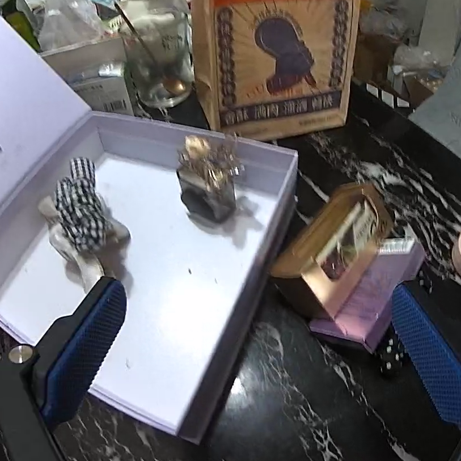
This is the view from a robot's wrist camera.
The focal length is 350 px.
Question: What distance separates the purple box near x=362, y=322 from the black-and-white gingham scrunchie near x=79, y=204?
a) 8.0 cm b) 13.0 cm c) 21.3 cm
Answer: c

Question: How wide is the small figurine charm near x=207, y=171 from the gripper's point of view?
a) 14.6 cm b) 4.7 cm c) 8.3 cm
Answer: b

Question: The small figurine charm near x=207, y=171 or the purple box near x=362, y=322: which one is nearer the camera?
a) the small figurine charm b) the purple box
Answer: b

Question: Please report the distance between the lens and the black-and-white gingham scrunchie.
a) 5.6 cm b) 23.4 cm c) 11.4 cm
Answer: b

